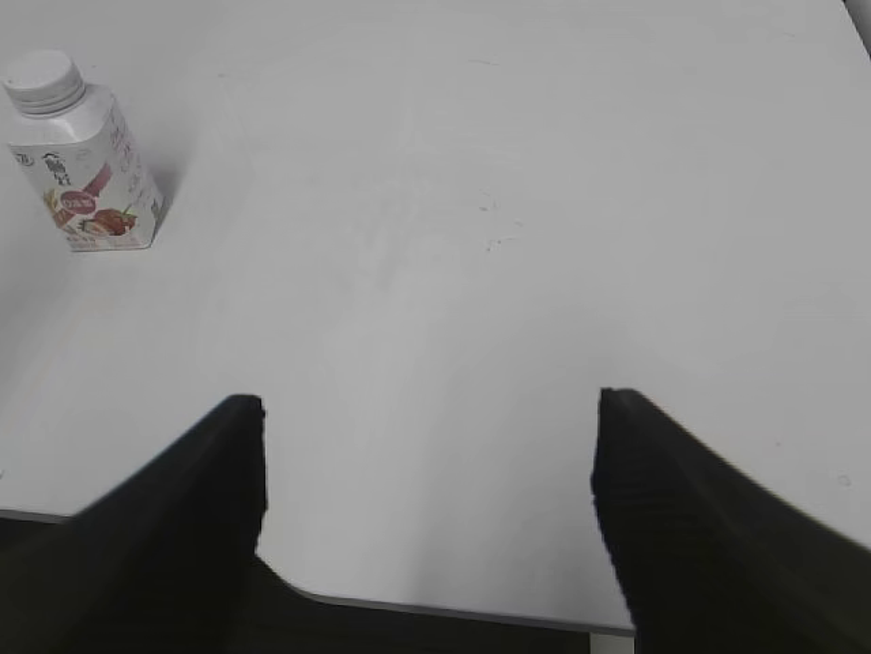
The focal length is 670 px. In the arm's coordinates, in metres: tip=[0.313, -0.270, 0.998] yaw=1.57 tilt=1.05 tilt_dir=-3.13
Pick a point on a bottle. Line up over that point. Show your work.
Bottle: at (71, 142)
Spot straight below the gripper: (435, 646)
Error right in the picture ≈ -0.193 m
Error up in the picture ≈ 0.240 m
Picture right, in the arm's axes = (cos(yaw), sin(yaw)) = (cos(1.57), sin(1.57)) = (0.001, 1.000)
Picture up, in the arm's axes = (-sin(yaw), cos(yaw)) = (-1.000, 0.001)
Move = error right × picture right + error up × picture up = -0.193 × (0.001, 1.000) + 0.240 × (-1.000, 0.001) = (-0.240, -0.193) m
New position = tip + move = (0.313, -0.270) + (-0.240, -0.193) = (0.073, -0.463) m
Length of the move = √((-0.240)² + (-0.193)²) = 0.308 m
Lined up before the move (within 0.02 m)? 0.308 ≥ 0.02, so no
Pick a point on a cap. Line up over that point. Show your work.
Cap: at (44, 82)
Spot straight below the gripper: (435, 646)
Error right in the picture ≈ -0.198 m
Error up in the picture ≈ 0.252 m
Picture right, in the arm's axes = (cos(yaw), sin(yaw)) = (cos(1.57), sin(1.57)) = (0.001, 1.000)
Picture up, in the arm's axes = (-sin(yaw), cos(yaw)) = (-1.000, 0.001)
Move = error right × picture right + error up × picture up = -0.198 × (0.001, 1.000) + 0.252 × (-1.000, 0.001) = (-0.252, -0.198) m
New position = tip + move = (0.313, -0.270) + (-0.252, -0.198) = (0.061, -0.468) m
Length of the move = √((-0.252)² + (-0.198)²) = 0.320 m
Lined up before the move (within 0.02 m)? 0.320 ≥ 0.02, so no
